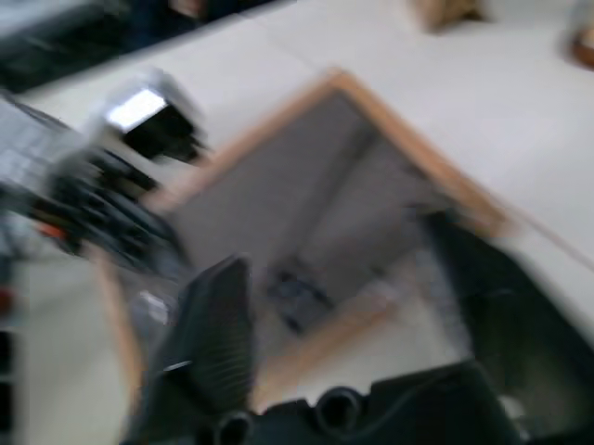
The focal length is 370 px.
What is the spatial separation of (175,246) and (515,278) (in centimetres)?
16.0

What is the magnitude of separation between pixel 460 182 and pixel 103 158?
0.641 feet

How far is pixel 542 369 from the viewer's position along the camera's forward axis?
6.2 cm

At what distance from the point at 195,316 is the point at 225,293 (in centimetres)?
1.1

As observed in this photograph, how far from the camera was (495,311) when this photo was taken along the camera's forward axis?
6.8 cm

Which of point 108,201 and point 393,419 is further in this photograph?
point 108,201

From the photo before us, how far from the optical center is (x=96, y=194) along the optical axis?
0.199 metres

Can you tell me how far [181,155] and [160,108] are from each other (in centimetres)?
4.3

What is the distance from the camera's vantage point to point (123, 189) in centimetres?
22.2

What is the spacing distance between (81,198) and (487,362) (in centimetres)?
20.2

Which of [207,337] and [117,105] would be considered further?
[117,105]

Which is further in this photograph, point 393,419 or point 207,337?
point 207,337

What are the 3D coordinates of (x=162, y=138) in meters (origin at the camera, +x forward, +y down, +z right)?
(0.242, -0.056, -0.086)

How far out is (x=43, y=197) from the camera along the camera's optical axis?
19.7 cm

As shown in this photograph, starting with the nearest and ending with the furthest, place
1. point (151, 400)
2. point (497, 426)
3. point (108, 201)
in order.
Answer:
point (497, 426), point (151, 400), point (108, 201)

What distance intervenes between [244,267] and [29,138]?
0.596 ft

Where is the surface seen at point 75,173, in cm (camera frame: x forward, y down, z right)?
(20.3, -2.7, -12.1)

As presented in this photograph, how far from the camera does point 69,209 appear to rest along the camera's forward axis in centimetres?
19.7

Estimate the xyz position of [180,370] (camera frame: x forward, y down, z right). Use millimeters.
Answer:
(72, 29, -22)

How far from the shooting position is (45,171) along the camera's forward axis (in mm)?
199

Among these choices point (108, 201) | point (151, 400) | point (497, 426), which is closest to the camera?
point (497, 426)

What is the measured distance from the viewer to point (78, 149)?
208 millimetres

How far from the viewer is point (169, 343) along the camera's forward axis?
0.247ft
